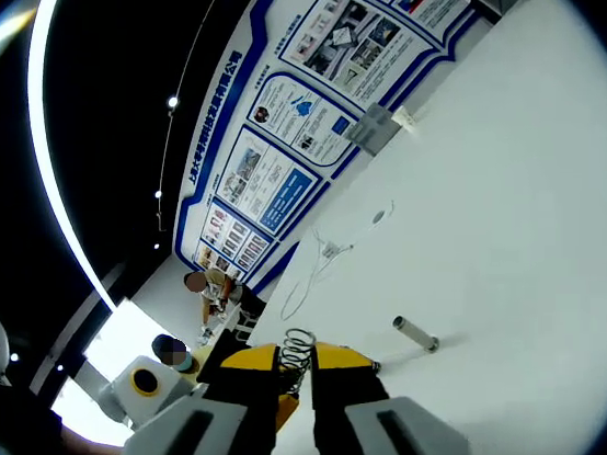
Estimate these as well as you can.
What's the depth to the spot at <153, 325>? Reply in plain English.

Its depth is about 3.56 m.

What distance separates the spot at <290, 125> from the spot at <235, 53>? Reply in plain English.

Roughly 1.03 m.

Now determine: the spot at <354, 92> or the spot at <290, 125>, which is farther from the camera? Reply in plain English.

The spot at <290, 125> is further.

